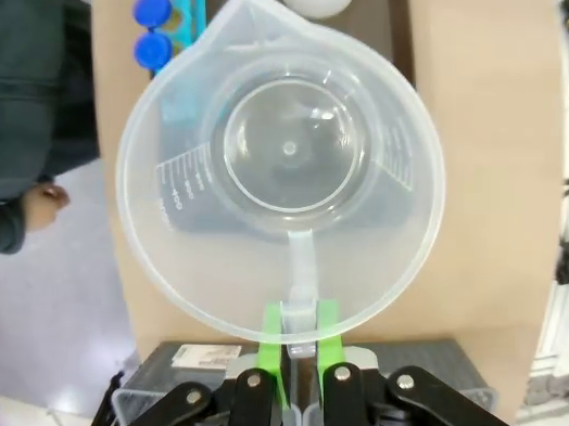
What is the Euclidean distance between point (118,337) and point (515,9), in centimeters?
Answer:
~182.9 centimeters.
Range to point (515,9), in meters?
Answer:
~0.381 meters.
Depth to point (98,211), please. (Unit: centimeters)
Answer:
~149.6 centimeters.
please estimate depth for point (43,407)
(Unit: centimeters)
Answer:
~183.5 centimeters.
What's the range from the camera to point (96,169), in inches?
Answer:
~57.3 inches.
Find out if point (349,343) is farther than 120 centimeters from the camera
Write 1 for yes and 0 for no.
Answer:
0
